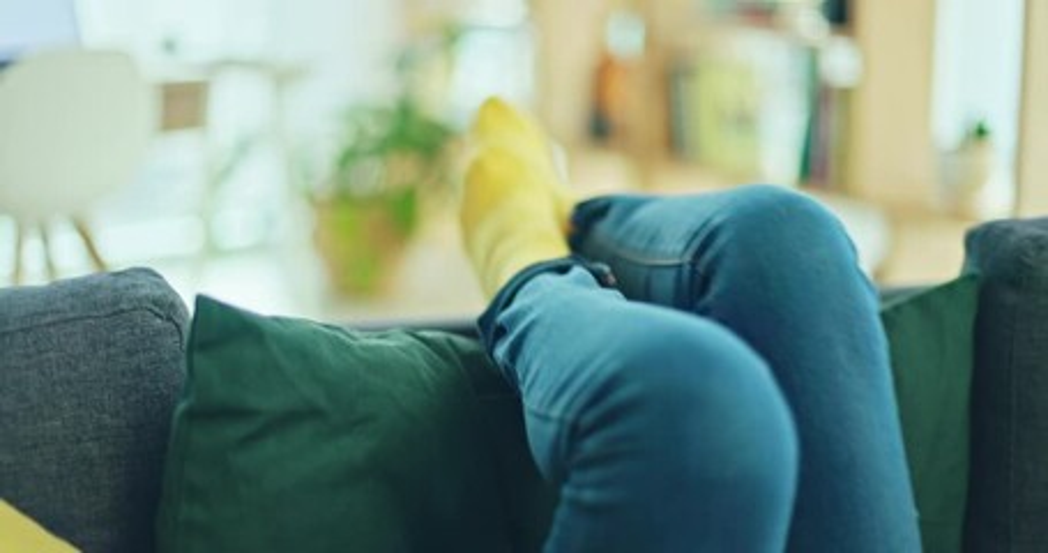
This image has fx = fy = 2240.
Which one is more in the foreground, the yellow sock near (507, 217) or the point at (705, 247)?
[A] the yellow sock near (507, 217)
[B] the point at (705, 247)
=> [B]
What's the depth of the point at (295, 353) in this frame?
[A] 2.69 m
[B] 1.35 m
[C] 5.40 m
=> [A]
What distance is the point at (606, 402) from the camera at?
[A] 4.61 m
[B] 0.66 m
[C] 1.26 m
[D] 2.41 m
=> [D]
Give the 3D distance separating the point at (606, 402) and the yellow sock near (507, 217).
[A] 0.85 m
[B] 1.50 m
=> [A]
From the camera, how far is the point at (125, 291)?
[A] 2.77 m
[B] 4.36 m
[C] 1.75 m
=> [A]
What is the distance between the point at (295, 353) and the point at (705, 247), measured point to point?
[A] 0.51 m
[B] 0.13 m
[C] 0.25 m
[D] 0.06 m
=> [A]
